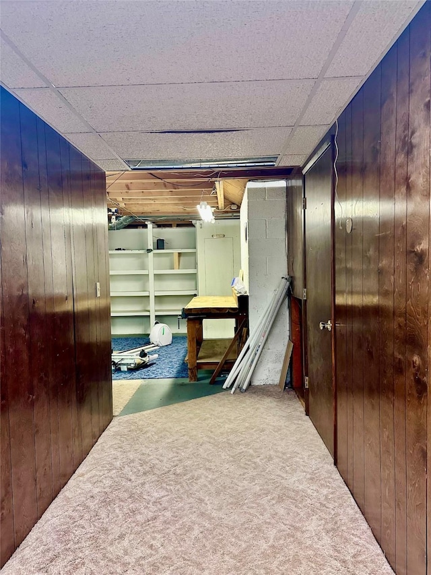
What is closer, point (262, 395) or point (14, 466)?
point (14, 466)

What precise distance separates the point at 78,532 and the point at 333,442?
163 centimetres

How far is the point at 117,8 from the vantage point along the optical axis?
1.08 metres

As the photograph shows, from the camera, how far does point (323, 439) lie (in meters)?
2.52

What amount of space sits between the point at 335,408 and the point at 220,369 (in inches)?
79.9

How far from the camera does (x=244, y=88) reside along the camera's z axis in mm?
1582

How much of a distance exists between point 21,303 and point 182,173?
273 cm

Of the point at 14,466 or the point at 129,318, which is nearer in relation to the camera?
the point at 14,466

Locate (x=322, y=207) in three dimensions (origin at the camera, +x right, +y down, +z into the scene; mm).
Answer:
(768, -573, 2348)

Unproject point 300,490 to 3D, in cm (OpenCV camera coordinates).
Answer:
(51, 121, 197)

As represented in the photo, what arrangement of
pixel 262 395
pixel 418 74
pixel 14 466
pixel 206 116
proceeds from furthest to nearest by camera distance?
pixel 262 395 > pixel 206 116 > pixel 14 466 > pixel 418 74

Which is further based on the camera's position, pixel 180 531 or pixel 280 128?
pixel 280 128

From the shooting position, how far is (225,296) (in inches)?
243

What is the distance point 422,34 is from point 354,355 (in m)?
1.42

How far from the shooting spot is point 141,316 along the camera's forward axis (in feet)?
23.6

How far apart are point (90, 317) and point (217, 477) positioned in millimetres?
1461

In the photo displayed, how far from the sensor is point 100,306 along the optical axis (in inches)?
109

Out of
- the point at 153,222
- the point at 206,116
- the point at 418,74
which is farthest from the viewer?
the point at 153,222

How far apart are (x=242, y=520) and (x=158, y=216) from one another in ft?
18.0

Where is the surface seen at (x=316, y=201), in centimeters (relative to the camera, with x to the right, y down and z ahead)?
(78, -65, 251)

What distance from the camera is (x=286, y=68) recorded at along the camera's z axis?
1.43 m

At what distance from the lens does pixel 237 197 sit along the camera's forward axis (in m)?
4.98

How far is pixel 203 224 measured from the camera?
651 cm
